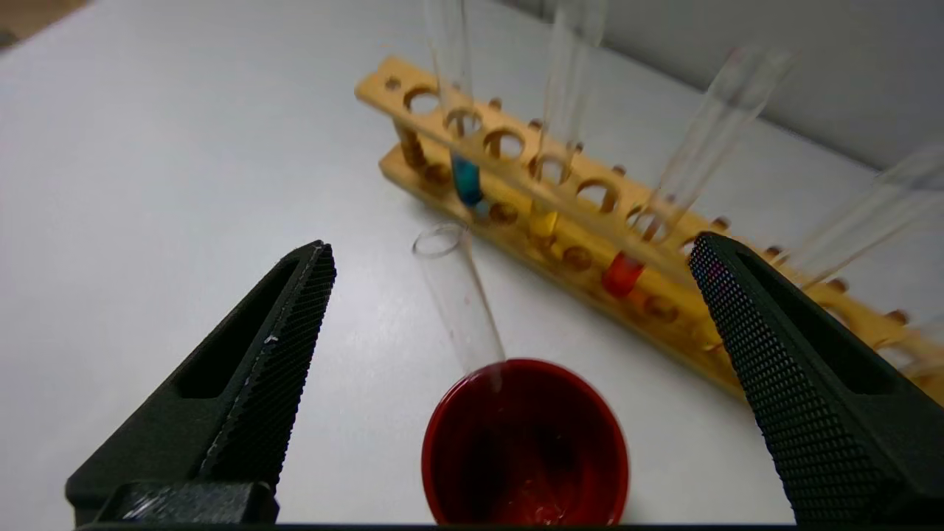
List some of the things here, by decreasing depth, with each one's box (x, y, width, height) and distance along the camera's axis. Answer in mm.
wooden test tube rack: [356, 58, 588, 347]; 245 mm
red cup: [422, 359, 208, 166]; 241 mm
clear glass test tube: [424, 0, 58, 206]; 211 mm
clear glass test tube: [530, 0, 77, 246]; 170 mm
clear glass test tube: [636, 46, 157, 194]; 146 mm
clear glass test tube: [776, 143, 168, 145]; 138 mm

